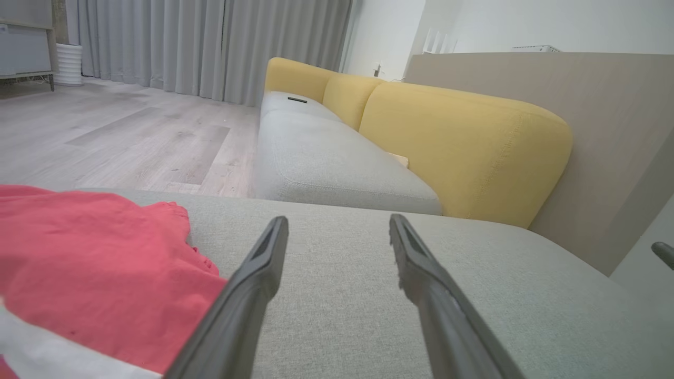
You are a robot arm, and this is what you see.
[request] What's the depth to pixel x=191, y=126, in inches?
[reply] about 79.6 in
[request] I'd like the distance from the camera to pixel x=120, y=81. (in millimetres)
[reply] about 2946 mm
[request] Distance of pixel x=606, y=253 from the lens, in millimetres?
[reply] about 765 mm
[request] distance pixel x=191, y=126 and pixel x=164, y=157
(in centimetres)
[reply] about 74.8 cm
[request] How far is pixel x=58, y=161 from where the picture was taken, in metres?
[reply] about 1.083 m
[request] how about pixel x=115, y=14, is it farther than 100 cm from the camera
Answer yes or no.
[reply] yes
